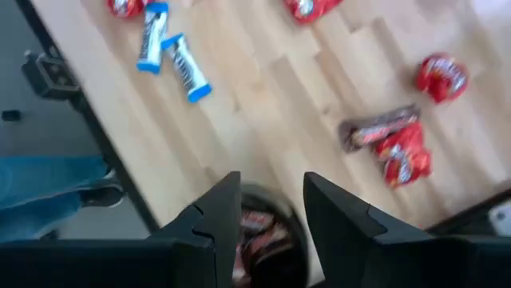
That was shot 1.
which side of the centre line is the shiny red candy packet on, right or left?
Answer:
right
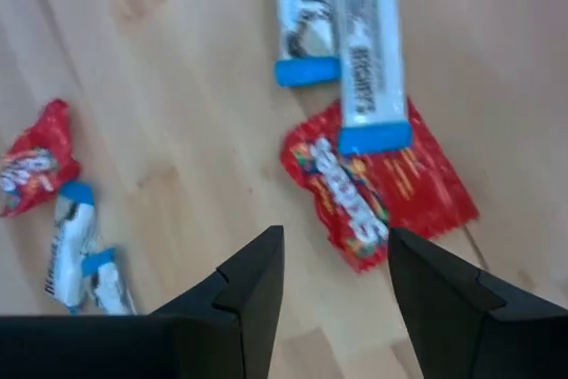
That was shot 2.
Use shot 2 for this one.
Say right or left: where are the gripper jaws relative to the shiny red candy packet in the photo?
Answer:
right
